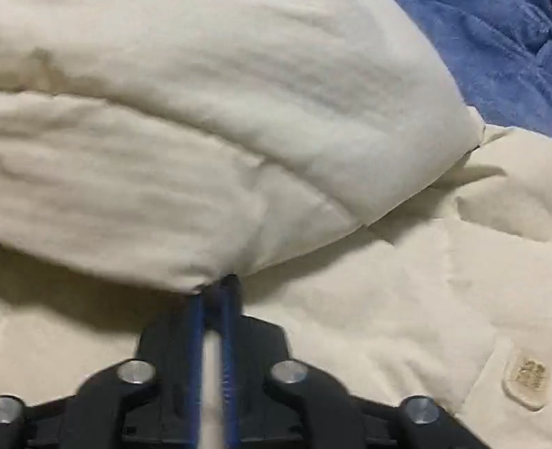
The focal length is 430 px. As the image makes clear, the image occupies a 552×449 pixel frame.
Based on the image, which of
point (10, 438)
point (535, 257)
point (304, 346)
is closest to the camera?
point (10, 438)

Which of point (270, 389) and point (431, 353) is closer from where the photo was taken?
point (270, 389)

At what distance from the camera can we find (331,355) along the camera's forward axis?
0.131 m

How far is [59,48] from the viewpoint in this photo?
0.329 feet

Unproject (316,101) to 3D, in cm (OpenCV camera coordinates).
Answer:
(1.3, -3.9, 13.2)

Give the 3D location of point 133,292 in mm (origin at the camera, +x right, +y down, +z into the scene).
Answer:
(-44, 22, 128)

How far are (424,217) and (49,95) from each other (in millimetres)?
161

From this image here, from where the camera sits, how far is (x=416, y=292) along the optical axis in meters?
0.159

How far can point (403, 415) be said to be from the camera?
0.071m

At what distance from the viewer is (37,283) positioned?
0.126 m

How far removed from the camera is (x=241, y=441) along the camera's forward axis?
0.067m

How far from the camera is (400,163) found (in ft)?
0.492

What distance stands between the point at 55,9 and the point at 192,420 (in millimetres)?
118

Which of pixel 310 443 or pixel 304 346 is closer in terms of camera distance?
pixel 310 443

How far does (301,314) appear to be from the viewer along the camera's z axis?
138 millimetres

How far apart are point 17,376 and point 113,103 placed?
9.0 centimetres

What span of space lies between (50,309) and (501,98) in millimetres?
491

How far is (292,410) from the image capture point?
74 millimetres

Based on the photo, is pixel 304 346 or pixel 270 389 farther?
pixel 304 346

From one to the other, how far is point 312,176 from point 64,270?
3.43 inches

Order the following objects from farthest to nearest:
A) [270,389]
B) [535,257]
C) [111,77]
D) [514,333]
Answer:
[535,257] > [514,333] > [111,77] > [270,389]

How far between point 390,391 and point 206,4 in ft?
0.445

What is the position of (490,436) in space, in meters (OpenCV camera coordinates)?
(0.080, 0.078, 0.128)
